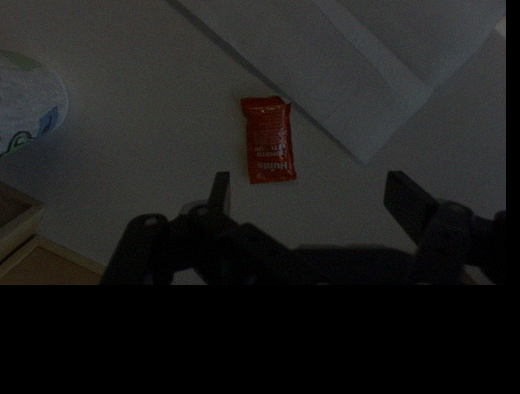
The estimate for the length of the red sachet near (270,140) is 67 millimetres.
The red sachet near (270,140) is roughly 34 millimetres across.
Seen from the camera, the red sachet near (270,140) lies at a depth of 222 millimetres.
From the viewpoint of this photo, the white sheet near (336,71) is 214 millimetres away.
